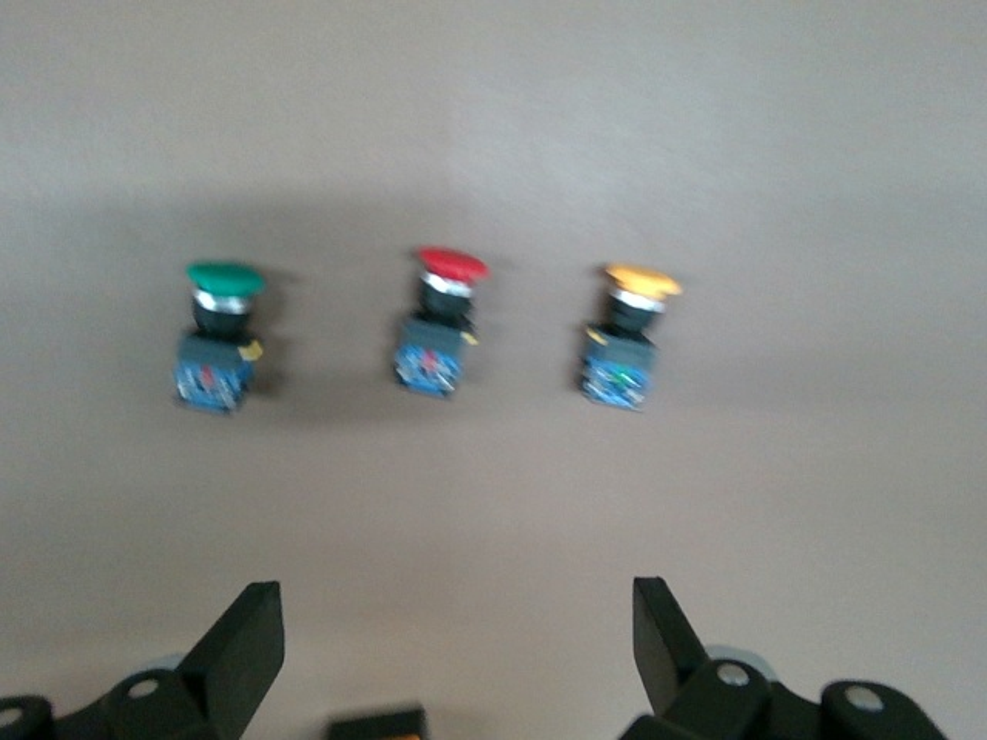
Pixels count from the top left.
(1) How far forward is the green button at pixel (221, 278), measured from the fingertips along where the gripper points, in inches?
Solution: 6.3 inches
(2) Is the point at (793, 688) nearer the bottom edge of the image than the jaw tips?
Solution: yes
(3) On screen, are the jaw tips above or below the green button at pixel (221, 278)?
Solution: below
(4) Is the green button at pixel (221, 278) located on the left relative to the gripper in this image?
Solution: yes
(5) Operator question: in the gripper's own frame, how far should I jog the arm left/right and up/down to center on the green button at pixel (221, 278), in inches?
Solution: left 5.2 inches, up 3.6 inches
